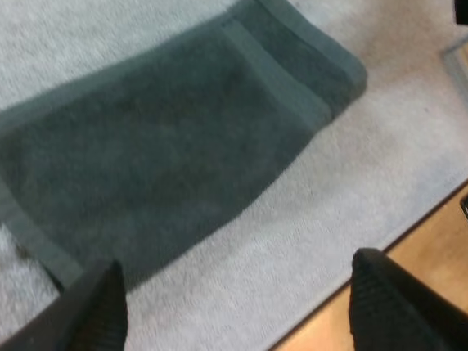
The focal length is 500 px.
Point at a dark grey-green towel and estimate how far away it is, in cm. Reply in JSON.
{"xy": [125, 164], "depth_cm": 34.0}
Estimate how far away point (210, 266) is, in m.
0.351
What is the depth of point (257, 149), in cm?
39.4
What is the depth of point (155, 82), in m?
0.367
